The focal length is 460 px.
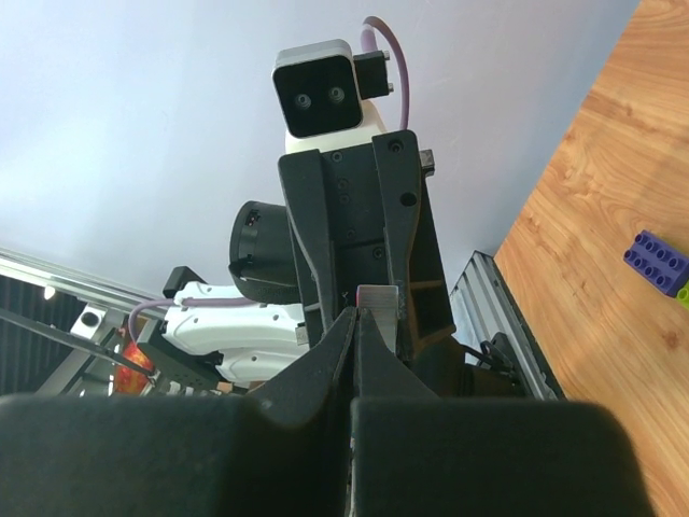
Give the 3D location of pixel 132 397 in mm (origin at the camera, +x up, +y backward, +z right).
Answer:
(-10, -34, -15)

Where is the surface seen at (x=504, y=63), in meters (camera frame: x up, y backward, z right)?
(0.270, -0.621, 0.221)

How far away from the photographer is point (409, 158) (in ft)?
0.714

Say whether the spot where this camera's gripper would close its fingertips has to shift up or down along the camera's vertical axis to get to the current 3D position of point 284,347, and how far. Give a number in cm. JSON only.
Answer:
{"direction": "down", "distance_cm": 6.8}

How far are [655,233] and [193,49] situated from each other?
0.599 m

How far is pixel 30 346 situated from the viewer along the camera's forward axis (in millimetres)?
2832

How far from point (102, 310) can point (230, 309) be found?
50.6 centimetres

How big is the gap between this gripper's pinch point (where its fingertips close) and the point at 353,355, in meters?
0.044

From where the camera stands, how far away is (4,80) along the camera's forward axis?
2.212 feet

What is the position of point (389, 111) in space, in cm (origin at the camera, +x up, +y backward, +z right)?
(21.2, -66.3, 6.5)

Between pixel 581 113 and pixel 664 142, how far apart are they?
182 mm

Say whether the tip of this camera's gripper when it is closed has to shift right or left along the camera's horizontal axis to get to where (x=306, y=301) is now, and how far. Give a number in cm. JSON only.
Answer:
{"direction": "left", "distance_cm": 2.3}

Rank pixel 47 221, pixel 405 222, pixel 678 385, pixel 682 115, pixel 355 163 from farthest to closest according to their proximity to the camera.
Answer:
pixel 47 221
pixel 682 115
pixel 678 385
pixel 355 163
pixel 405 222

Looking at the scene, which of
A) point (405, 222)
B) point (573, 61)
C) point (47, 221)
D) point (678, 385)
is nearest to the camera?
point (405, 222)

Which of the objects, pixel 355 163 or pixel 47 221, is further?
pixel 47 221

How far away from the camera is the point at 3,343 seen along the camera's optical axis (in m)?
2.568

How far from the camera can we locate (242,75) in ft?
2.128

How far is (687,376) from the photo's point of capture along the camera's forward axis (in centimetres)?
31.7

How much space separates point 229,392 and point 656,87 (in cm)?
55.9

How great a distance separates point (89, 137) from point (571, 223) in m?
0.680

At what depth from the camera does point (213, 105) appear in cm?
66.9

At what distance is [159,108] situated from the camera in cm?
67.8

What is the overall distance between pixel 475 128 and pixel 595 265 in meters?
0.297

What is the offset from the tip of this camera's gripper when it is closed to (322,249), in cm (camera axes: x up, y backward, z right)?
(2.3, -5.2, -1.4)

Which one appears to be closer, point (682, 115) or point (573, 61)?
point (682, 115)

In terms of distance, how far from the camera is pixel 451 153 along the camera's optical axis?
690 mm

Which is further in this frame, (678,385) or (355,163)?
(678,385)
